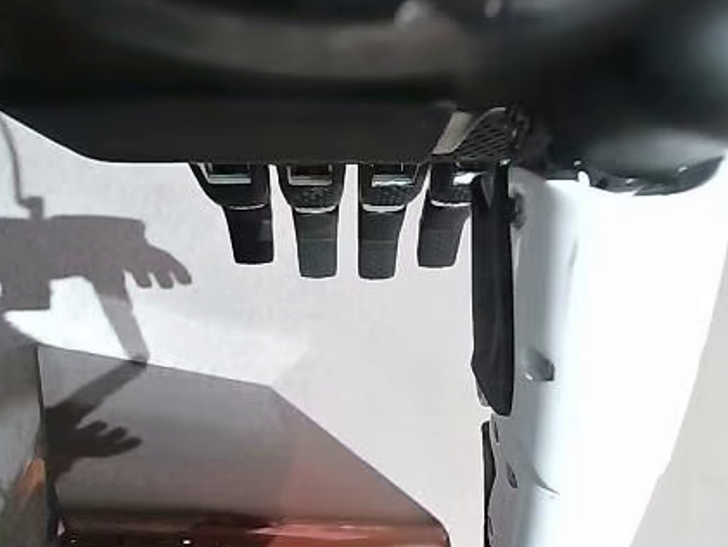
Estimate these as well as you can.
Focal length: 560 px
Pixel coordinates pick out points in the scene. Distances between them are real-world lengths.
The segment joining the point at (189, 452) and the point at (348, 540) has a length of 5.6 in.
The estimated distance from the point at (229, 298) to the point at (35, 283) is 8.7 in.
The distance from the camera to the point at (35, 283) is 24.2 in.
Seen from the camera, the point at (121, 217) lies at a depth of 26.2 in.
In this image, the depth of the point at (339, 322) is roughly 32.6 in.
The distance from the camera to the point at (130, 310) is 26.3 in.
The camera sees the point at (348, 540) at a depth of 15.3 in.
